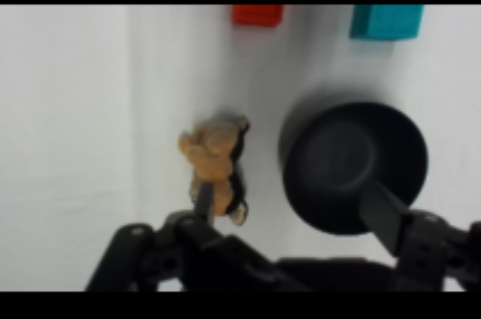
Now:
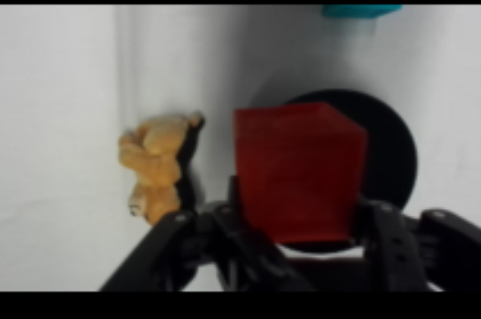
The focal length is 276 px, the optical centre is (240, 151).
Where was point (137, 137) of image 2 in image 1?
[195, 139]
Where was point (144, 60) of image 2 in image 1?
[201, 75]
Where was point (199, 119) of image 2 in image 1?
[245, 124]
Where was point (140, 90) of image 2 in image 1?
[196, 99]
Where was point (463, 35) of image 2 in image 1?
[468, 56]
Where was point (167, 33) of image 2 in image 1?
[221, 53]
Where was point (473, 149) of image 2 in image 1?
[474, 150]
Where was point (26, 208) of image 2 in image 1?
[95, 198]
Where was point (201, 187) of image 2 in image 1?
[244, 181]
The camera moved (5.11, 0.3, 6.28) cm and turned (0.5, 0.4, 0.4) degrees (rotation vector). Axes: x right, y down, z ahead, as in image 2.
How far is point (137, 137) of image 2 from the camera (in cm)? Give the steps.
Same point in image 1: (195, 139)
Lens distortion: small
Without the rotation = (195, 139) rotated by (-0.5, -0.4, -0.4) degrees = (193, 142)
Disparity in x = 193 - 137 = 56 px
Pixels from centre = 193 - 240 = -47 px
Depth = (focal length * move right - pixels from centre * move ahead) / disparity = (276 * 5.11 - (-47) * 6.28) / 56 = (1410.36 - (-295.16)) / 56 = 1705.52 / 56 = 30.5 cm
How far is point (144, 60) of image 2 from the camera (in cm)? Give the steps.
Same point in image 1: (201, 75)
Lens distortion: small
Without the rotation = (201, 75) rotated by (-0.5, -0.4, -0.4) degrees = (199, 78)
Disparity in x = 199 - 144 = 55 px
Pixels from centre = 199 - 240 = -41 px
Depth = (focal length * move right - pixels from centre * move ahead) / disparity = (276 * 5.11 - (-41) * 6.28) / 55 = (1410.36 - (-257.48)) / 55 = 1667.84 / 55 = 30.3 cm
